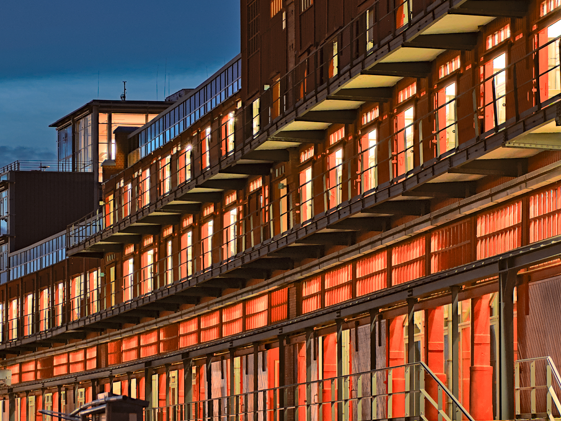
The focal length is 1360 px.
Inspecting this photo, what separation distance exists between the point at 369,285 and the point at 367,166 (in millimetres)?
3129

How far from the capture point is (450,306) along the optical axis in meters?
29.9

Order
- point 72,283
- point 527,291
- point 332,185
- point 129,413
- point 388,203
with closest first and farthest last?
point 129,413 < point 527,291 < point 388,203 < point 332,185 < point 72,283

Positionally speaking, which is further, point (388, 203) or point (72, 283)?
point (72, 283)

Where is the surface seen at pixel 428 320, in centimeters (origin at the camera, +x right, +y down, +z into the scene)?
(343, 258, 3196)

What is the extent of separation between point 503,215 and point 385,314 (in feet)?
20.9

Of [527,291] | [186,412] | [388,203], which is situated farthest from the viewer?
[186,412]

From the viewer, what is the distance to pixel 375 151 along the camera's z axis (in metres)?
35.6

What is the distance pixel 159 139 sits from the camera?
6338 cm

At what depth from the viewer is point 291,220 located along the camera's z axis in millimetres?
41264

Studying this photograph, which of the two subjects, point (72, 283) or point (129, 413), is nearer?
point (129, 413)

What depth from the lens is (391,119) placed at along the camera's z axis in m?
34.8

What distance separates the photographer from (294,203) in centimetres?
4141

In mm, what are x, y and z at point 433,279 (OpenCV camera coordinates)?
(3325, 1502, 29850)

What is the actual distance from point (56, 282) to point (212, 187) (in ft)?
91.1

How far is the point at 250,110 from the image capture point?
46381 millimetres

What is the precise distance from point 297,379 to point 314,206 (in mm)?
5226

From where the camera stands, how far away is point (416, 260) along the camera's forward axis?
32674 mm

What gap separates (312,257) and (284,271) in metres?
2.04

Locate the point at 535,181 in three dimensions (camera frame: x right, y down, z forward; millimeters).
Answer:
(4888, -542, 26511)

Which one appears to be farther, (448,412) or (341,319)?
(341,319)

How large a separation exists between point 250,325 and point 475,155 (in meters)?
20.2

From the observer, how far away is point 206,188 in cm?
4729
